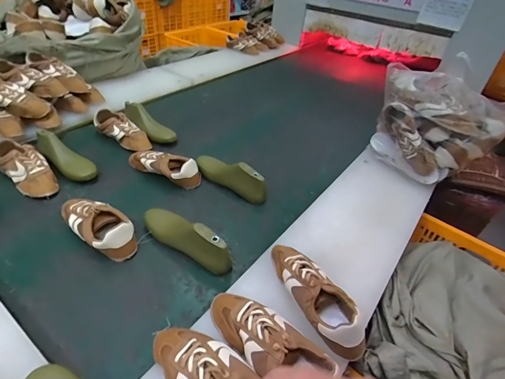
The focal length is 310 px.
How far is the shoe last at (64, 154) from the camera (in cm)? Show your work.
Edges: (36, 133), (95, 177)
Actual size ≈ 21.5 cm
Size in pixels = √((95 - 36)² + (177 - 133)²) = 74 px
Distance from the camera = focal length · actual size / size in pixels = 310 · 21.5 / 74 = 90.1 cm
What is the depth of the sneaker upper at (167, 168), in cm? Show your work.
Edges: (130, 155), (200, 182)
Actual size ≈ 22.2 cm
Size in pixels = √((200 - 130)² + (182 - 155)²) = 75 px
Distance from the camera = focal length · actual size / size in pixels = 310 · 22.2 / 75 = 91.8 cm
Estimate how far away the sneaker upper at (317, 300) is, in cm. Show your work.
Edges: (277, 245), (360, 357)
Actual size ≈ 25.8 cm
Size in pixels = √((360 - 277)² + (357 - 245)²) = 139 px
Distance from the camera = focal length · actual size / size in pixels = 310 · 25.8 / 139 = 57.5 cm
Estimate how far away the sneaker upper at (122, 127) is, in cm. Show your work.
Edges: (96, 112), (151, 148)
Actual size ≈ 22.2 cm
Size in pixels = √((151 - 96)² + (148 - 112)²) = 66 px
Distance from the camera = focal length · actual size / size in pixels = 310 · 22.2 / 66 = 104.3 cm
